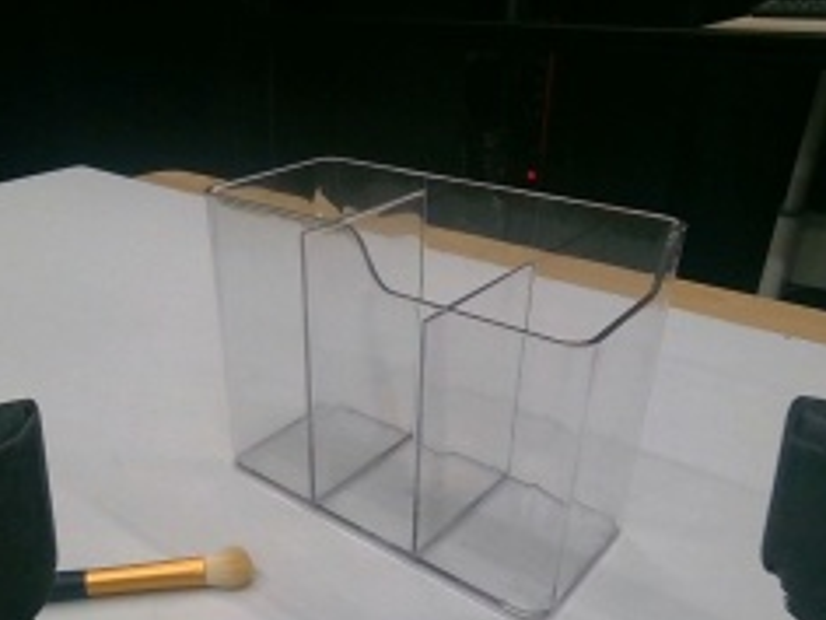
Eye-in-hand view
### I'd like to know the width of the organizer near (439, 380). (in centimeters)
Somewhere near 13.2 cm.

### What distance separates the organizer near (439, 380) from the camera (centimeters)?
Roughly 19.7 cm from the viewpoint.

